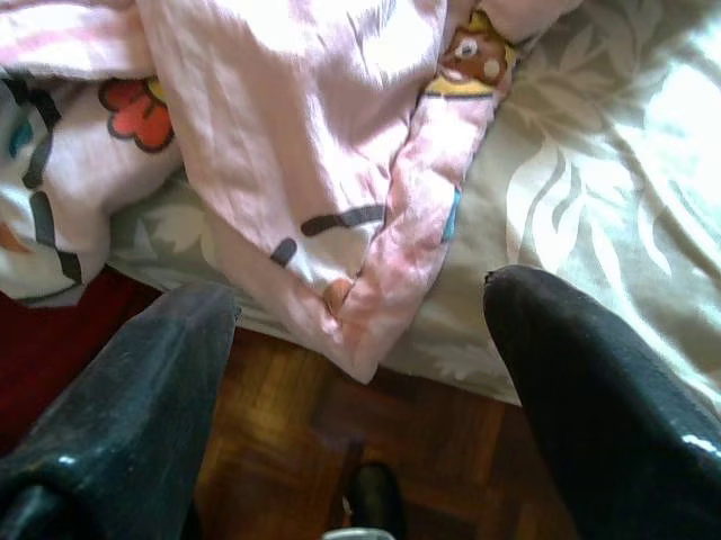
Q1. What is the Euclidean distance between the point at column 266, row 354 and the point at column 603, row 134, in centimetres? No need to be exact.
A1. Estimated: 57 centimetres.

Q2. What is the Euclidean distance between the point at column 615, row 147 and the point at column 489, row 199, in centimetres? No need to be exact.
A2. Estimated: 8 centimetres.

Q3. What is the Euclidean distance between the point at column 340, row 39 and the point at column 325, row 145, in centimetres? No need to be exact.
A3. Estimated: 5 centimetres.

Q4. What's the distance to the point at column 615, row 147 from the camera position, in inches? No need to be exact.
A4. Estimated at 11 inches.

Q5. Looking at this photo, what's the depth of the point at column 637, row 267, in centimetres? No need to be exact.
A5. 27 centimetres from the camera.

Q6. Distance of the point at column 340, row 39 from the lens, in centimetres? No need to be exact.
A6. It's 23 centimetres away.

